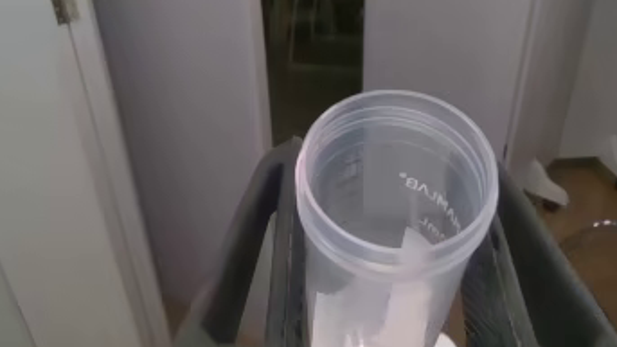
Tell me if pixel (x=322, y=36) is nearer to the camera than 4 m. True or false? True
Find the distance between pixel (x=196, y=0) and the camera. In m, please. Close to 0.971 m.
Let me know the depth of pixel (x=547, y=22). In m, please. The camera is 1.379 m from pixel (x=547, y=22).
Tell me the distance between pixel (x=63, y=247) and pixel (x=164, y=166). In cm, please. I get 24.5 cm.
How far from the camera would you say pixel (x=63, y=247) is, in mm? About 1063 mm from the camera.
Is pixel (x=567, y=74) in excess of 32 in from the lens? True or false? True
